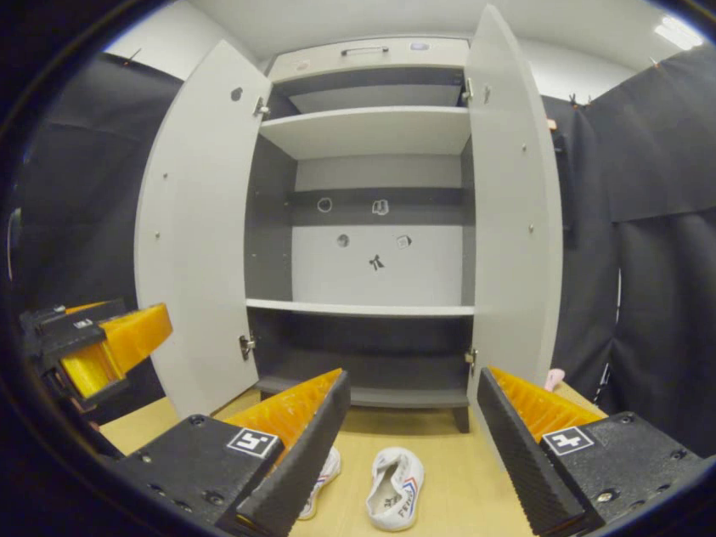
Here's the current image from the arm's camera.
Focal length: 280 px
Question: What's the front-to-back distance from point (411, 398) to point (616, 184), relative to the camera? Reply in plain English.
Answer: The difference in camera distance, point (616, 184) minus point (411, 398), is 8.8 inches.

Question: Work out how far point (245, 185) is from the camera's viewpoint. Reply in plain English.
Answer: Looking through the camera, point (245, 185) is about 20.7 inches away.

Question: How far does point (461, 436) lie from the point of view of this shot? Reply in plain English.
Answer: Point (461, 436) sits 17.7 inches from the camera.

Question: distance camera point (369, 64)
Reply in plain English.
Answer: Point (369, 64) is at a depth of 18.5 inches.

